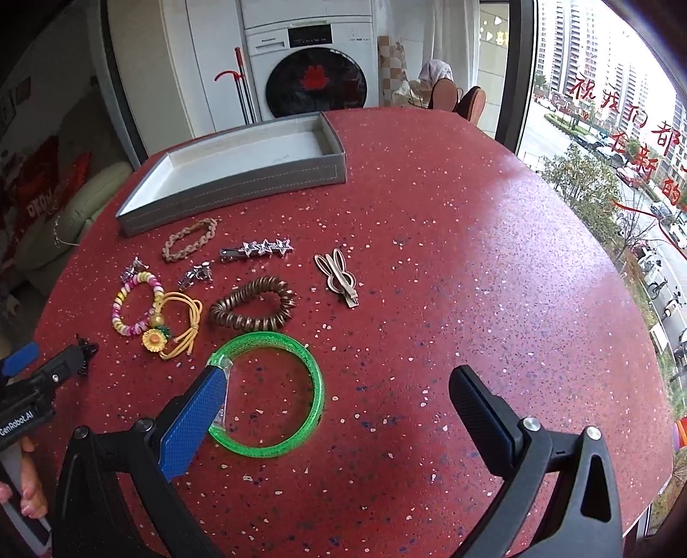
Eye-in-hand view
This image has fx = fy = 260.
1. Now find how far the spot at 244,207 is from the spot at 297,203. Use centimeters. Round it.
6
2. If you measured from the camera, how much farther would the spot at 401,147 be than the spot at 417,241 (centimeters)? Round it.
12
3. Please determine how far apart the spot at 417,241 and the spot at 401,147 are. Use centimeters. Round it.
21
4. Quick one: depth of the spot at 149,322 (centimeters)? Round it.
18
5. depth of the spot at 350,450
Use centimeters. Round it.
12
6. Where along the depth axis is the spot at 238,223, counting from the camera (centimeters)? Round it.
25
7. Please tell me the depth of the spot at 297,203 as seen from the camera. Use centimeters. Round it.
26
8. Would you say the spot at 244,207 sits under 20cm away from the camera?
No
